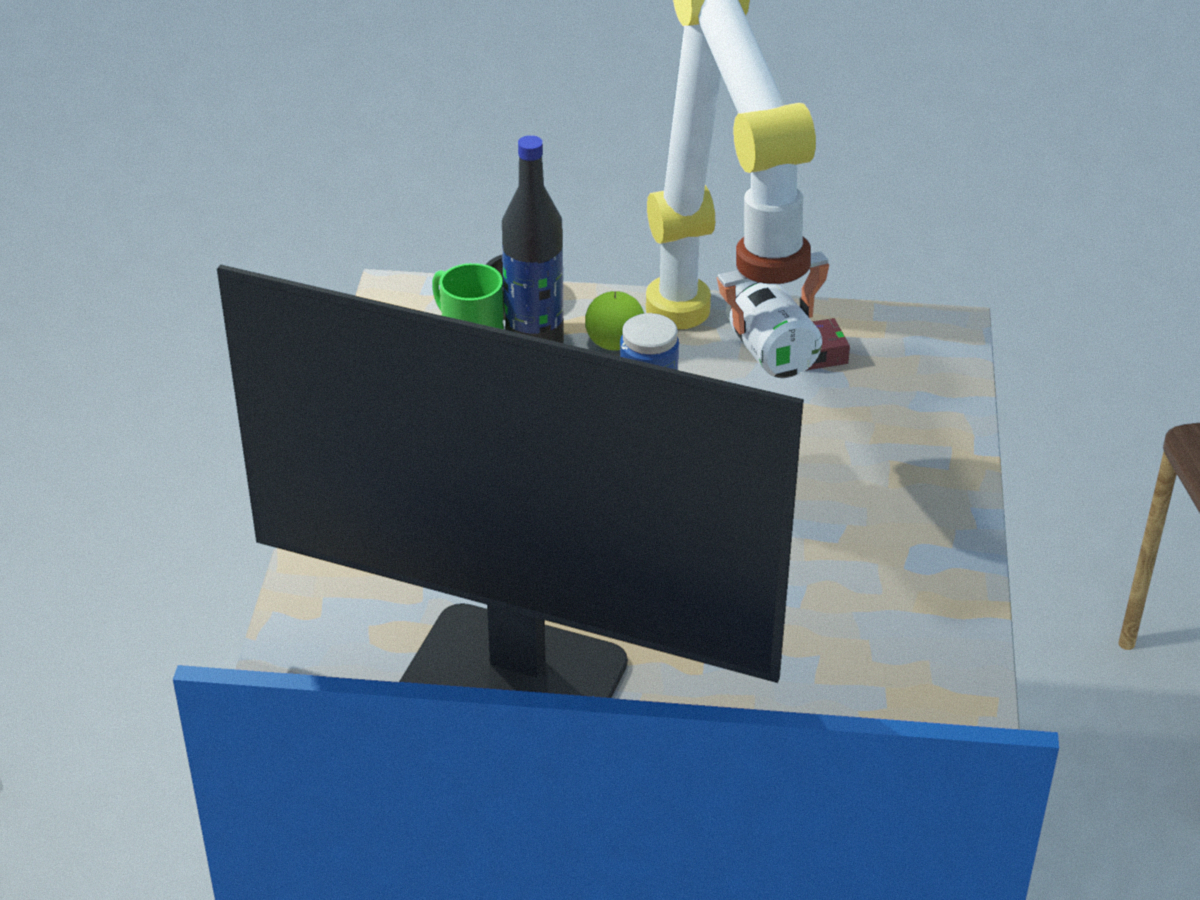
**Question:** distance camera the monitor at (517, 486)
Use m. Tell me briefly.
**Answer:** Estimated at 2.0 m.

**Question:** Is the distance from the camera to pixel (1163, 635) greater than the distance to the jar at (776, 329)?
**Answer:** Yes

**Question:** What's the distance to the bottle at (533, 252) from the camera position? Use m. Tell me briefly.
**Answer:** Looks like 2.6 m.

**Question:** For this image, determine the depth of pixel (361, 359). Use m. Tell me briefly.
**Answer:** Estimated at 2.0 m.

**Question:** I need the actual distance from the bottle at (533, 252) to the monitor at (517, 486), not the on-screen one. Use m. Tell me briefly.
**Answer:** Roughly 0.6 m.

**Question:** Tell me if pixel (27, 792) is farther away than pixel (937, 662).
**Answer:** Yes

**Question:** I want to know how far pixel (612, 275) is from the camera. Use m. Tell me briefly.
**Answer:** 4.3 m or so.

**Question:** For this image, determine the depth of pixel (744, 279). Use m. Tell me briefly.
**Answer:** Estimated at 2.3 m.

